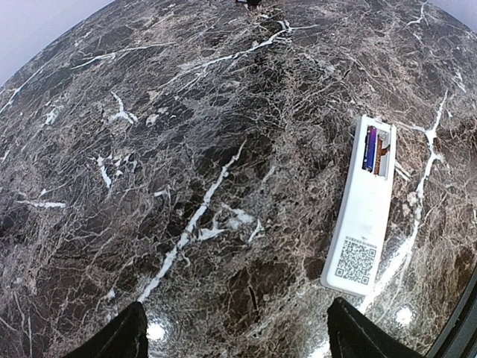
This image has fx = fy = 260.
Input: With a gradient filter shading the lower part of the frame, which of the purple-toned battery at 370,148 or the QR label at 355,261 receives heavier shading?
1) the QR label 2) the purple-toned battery
Output: 1)
Input: Picture a shutter sliding up over the image from the bottom. Which gets covered first: the purple-toned battery at 370,148 or the QR label at 355,261?
1) the purple-toned battery 2) the QR label
Output: 2)
Input: Would a small leftward shift of the gripper, as seen by the wrist camera, take it away from or toward the purple-toned battery at 370,148?
1) away from 2) toward
Output: 1)
Input: Is the purple-toned battery at 370,148 most distant from the right or left edge of the photo?
1) right 2) left
Output: 2)
